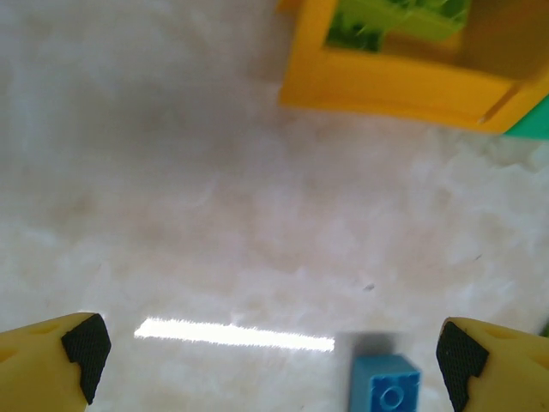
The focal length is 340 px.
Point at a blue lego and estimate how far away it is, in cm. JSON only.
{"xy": [383, 381], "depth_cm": 18.9}
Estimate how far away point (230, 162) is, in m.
0.175
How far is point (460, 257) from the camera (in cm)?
21.1
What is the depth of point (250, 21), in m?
0.169
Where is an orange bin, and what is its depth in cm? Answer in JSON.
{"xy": [479, 79], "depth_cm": 14.8}
